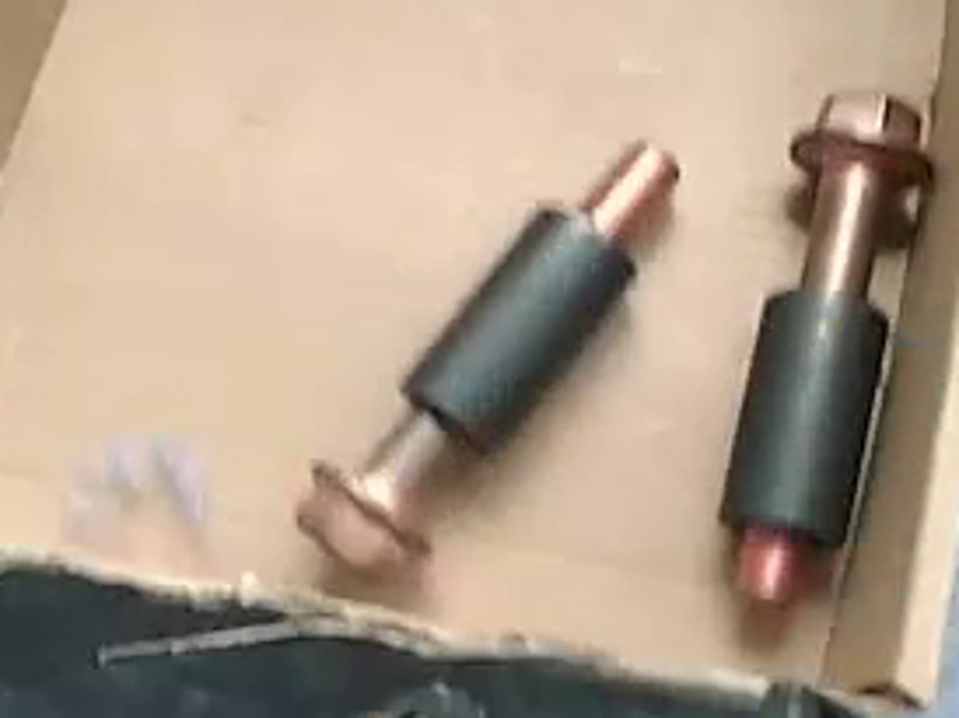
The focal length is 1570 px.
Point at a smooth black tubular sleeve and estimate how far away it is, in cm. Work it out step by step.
Location: (544, 299)
Endpoints: (444, 424), (597, 232)
Size in pixels = √((597 - 444)² + (424 - 232)²) = 246 px
True size ≈ 3.4 cm
Depth = focal length × true size / size in pixels = 1570 × 3.4 / 246 = 21.7 cm
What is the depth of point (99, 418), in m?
0.230
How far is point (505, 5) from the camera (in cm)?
24.5
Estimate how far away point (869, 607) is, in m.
0.196
